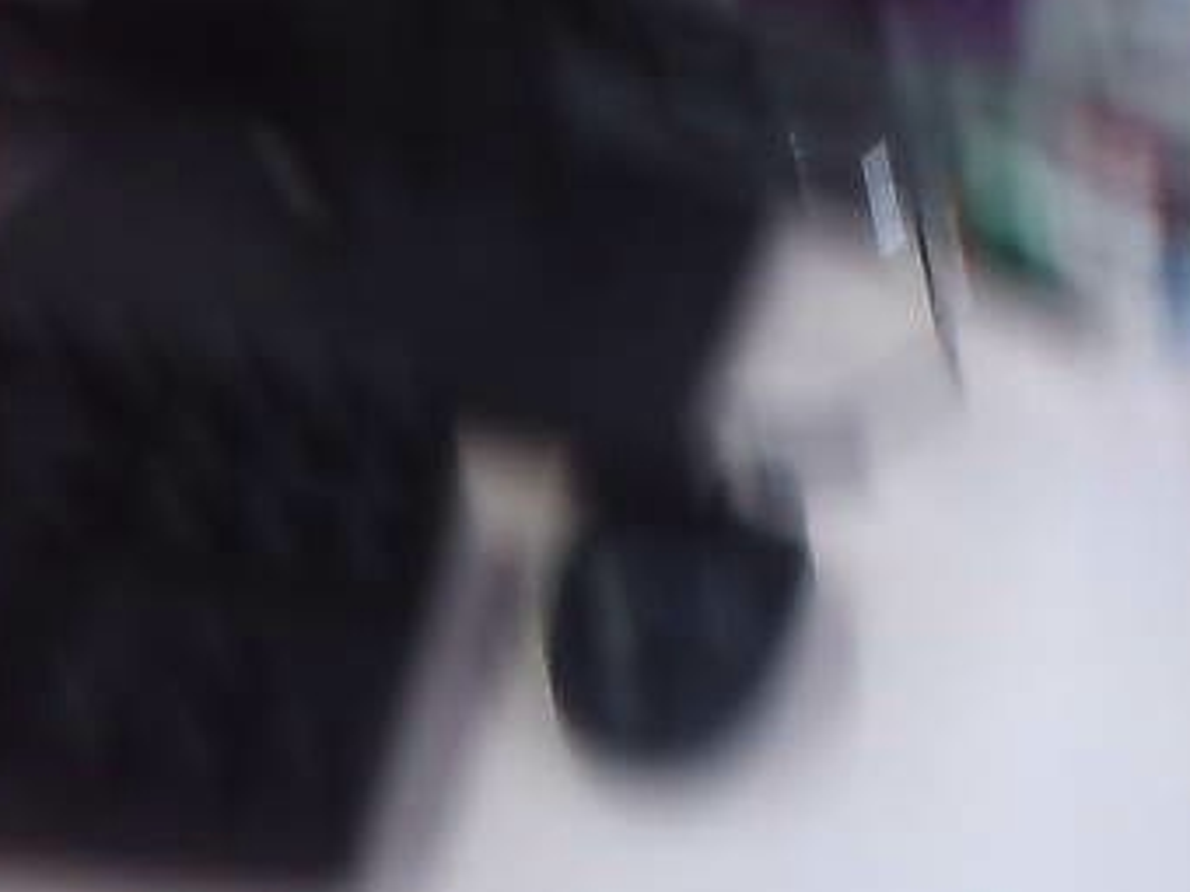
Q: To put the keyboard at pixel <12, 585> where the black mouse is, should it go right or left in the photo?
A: right
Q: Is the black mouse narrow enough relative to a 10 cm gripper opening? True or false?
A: true
